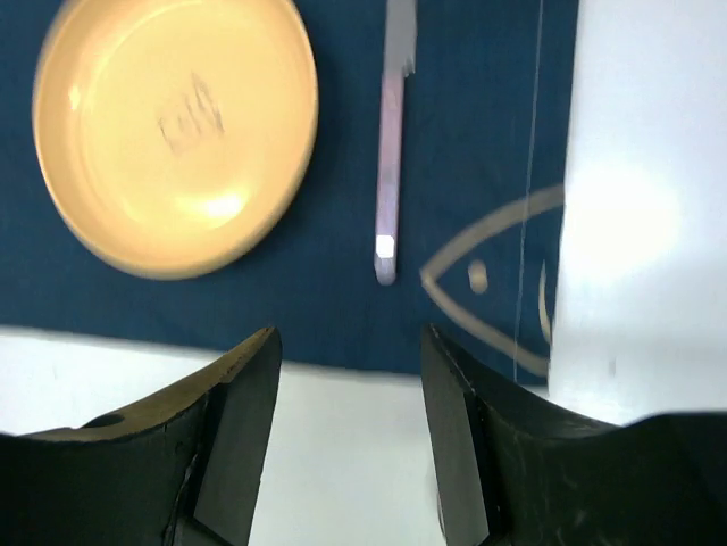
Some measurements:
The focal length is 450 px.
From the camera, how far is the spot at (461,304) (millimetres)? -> Around 256 millimetres.
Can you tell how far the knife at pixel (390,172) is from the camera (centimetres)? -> Around 25.9 centimetres.
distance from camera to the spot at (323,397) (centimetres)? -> Around 28.1 centimetres.
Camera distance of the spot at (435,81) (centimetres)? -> Around 25.3 centimetres.
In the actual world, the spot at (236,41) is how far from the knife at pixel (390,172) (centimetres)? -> Around 12.7 centimetres.
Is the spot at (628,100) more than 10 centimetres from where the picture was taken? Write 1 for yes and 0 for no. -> 1
